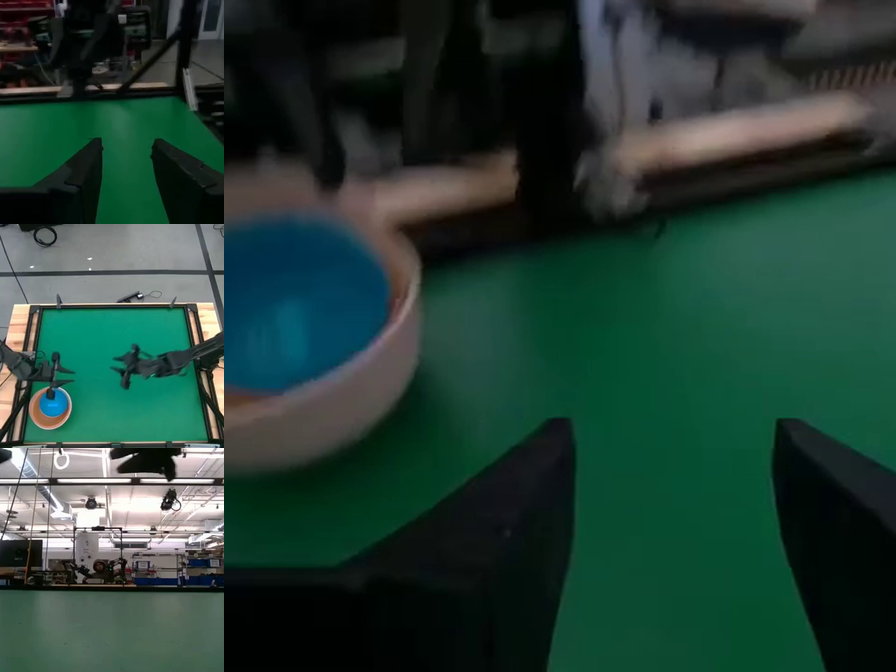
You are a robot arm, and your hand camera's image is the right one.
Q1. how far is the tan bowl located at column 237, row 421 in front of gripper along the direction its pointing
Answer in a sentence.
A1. The forward offset of the tan bowl located at column 237, row 421 from the gripper's fingertips along the tool axis is 164 millimetres.

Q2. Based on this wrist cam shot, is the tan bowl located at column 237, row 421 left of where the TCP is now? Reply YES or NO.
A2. YES

